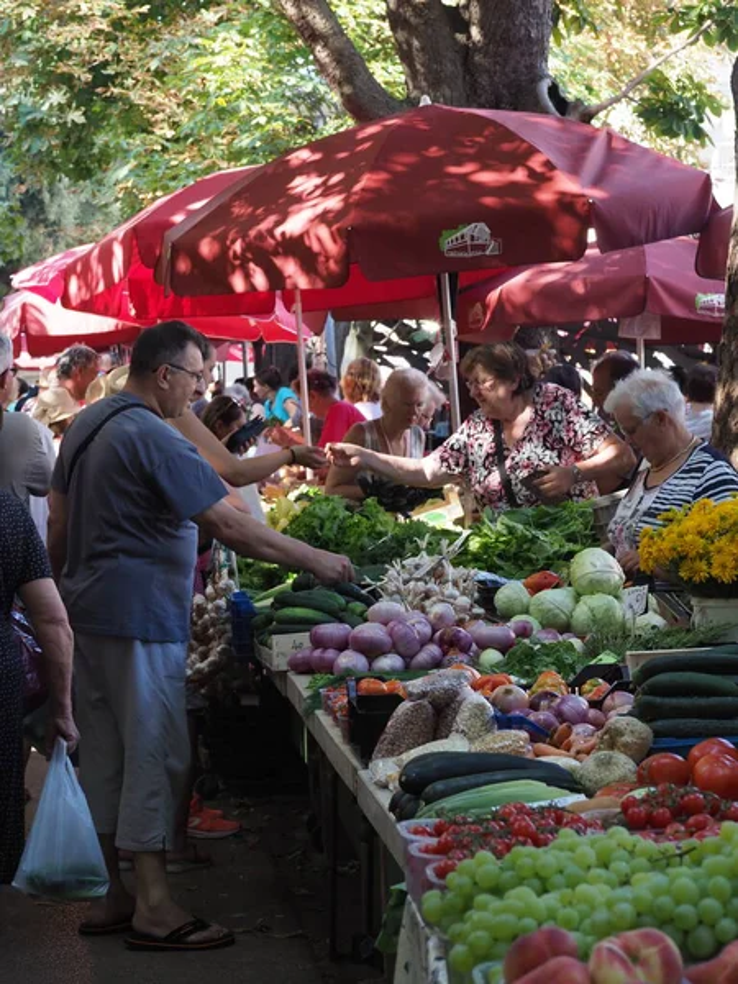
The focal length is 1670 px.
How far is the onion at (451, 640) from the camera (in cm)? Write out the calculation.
Opposite edges: (433, 640), (473, 640)
True span ≈ 15.2 cm
Span in the image = 473 - 433 = 40 px
Depth = focal length · true span / span in the image = 1670 · 15.2 / 40 = 634.6 cm
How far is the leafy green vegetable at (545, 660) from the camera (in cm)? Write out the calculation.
Opposite edges: (500, 663), (585, 659)
True span ≈ 30.5 cm
Span in the image = √((585 - 500)² + (663 - 659)²) = 85 px
Depth = focal length · true span / span in the image = 1670 · 30.5 / 85 = 599.2 cm
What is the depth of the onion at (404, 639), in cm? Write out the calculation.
Opposite edges: (398, 619), (410, 659)
True span ≈ 15.9 cm
Span in the image = √((410 - 398)² + (659 - 619)²) = 42 px
Depth = focal length · true span / span in the image = 1670 · 15.9 / 42 = 632.2 cm
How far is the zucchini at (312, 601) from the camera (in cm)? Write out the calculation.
Opposite edges: (274, 597), (344, 607)
True span ≈ 31.4 cm
Span in the image = √((344 - 274)² + (607 - 597)²) = 71 px
Depth = focal length · true span / span in the image = 1670 · 31.4 / 71 = 738.6 cm
